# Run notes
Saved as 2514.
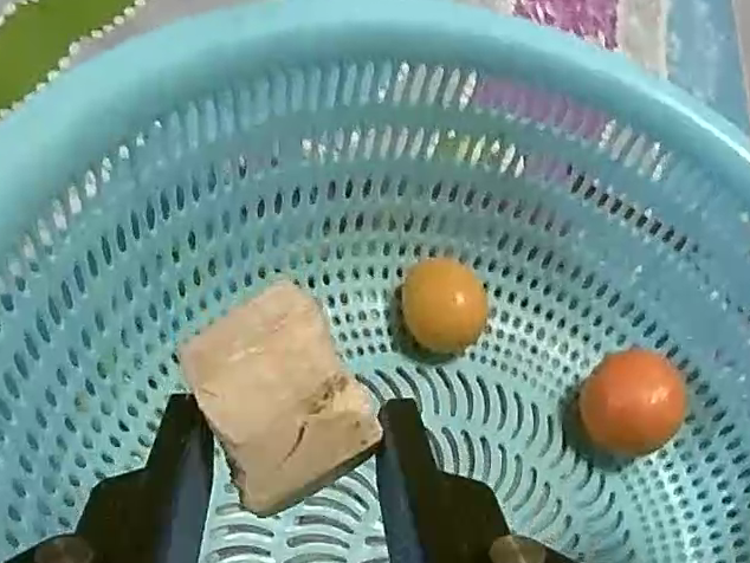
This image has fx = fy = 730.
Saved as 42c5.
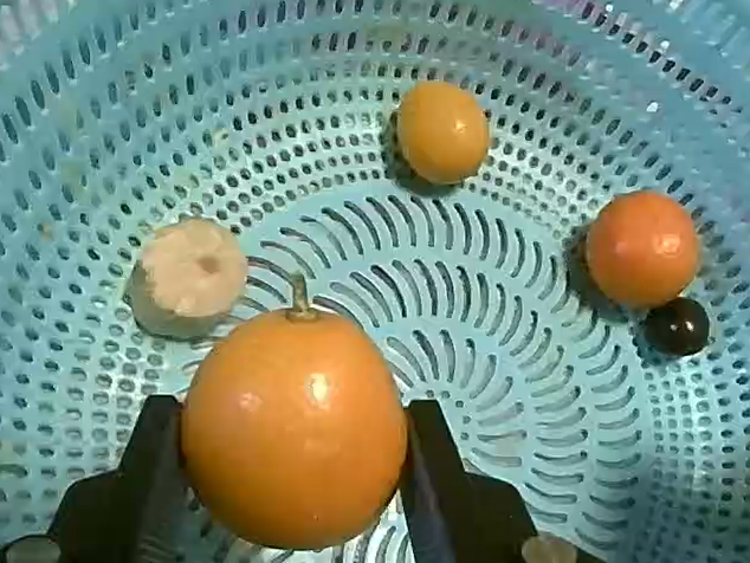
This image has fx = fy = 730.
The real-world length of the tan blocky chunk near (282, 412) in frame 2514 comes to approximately 0.03m.
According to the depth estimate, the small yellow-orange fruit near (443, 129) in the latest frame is 0.25m from the camera.
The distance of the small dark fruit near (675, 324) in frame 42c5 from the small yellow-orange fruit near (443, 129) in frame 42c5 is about 0.12m.
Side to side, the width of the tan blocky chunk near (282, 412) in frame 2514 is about 0.02m.
